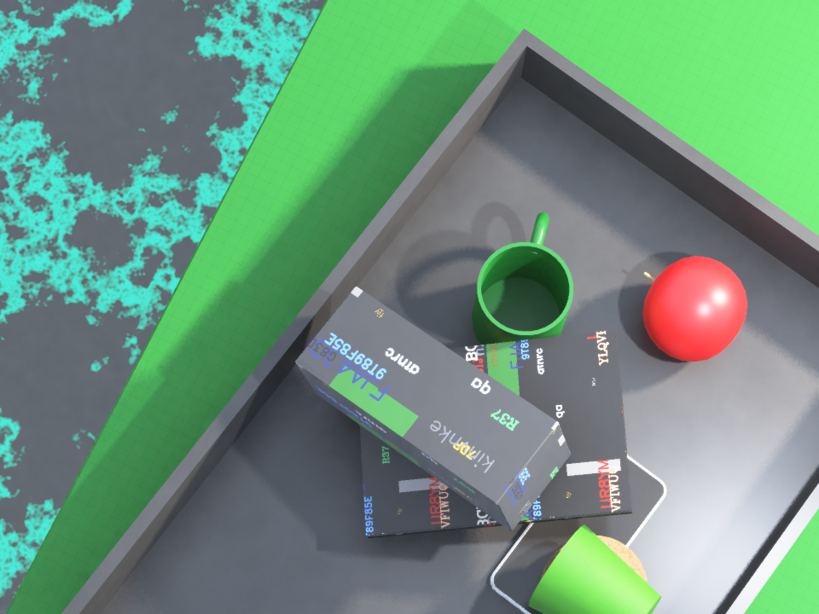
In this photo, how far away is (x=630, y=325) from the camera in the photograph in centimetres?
169.3

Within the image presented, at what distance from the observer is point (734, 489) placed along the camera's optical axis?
65.43 inches

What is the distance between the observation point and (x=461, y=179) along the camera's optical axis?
67.76 inches

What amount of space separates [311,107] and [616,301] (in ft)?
0.966

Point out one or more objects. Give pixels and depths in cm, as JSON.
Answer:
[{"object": "box", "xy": [434, 408], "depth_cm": 152.9}]

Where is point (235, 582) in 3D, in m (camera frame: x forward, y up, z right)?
(1.640, -0.212, -0.134)

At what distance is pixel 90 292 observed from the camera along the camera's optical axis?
257.3 cm

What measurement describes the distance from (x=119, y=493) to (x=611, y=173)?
18.44 inches

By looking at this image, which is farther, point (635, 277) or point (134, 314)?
point (134, 314)

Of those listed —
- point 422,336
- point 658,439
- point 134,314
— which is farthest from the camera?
point 134,314

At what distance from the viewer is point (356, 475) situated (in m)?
1.661

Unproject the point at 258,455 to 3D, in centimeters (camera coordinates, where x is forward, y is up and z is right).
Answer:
(166.4, -11.6, -11.8)

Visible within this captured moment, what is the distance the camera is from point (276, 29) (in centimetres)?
265.8

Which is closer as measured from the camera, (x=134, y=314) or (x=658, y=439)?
(x=658, y=439)

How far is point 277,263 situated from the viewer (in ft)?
5.595

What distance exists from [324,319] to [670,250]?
284 millimetres

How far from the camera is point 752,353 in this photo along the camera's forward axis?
1.689 m

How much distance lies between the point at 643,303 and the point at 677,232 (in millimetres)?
66
